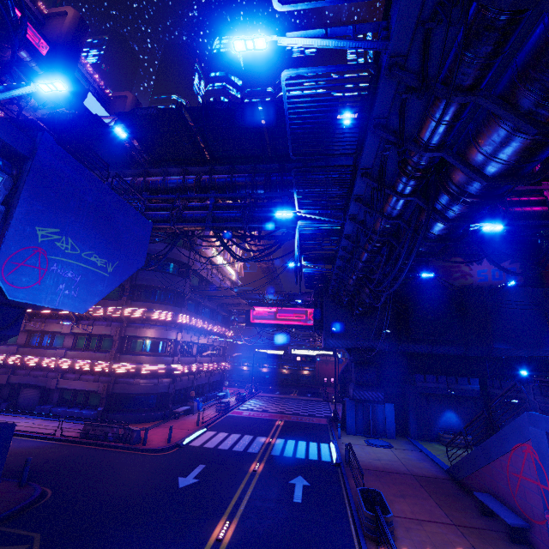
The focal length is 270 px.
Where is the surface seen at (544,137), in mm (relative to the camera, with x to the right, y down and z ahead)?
(5087, -2580, 5176)

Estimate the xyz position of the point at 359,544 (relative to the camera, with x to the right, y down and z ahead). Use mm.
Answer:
(3051, 9644, 9812)

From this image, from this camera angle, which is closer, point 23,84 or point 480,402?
point 23,84

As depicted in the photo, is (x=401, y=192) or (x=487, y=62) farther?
(x=401, y=192)

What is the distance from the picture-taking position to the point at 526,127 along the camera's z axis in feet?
16.3

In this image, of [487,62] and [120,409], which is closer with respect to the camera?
[487,62]

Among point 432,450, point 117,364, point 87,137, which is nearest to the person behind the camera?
point 87,137

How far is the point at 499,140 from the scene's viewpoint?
5.62 meters

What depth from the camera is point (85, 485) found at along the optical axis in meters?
12.8

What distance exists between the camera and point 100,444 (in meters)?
17.7

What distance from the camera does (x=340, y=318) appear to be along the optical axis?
26234 millimetres

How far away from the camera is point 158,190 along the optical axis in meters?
19.9

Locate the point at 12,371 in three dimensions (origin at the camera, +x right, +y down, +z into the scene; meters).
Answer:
(-23.73, 8.74, 24.86)

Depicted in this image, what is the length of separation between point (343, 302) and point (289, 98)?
1721 centimetres

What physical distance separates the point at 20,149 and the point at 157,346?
1965cm

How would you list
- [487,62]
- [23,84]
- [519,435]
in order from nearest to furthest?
[487,62]
[23,84]
[519,435]

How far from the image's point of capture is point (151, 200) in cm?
2064

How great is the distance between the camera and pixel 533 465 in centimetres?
1007

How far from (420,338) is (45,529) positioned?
26876mm

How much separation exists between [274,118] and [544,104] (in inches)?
525

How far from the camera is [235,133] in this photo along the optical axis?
55.5 feet

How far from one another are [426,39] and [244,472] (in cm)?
1902

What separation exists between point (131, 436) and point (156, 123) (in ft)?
65.4
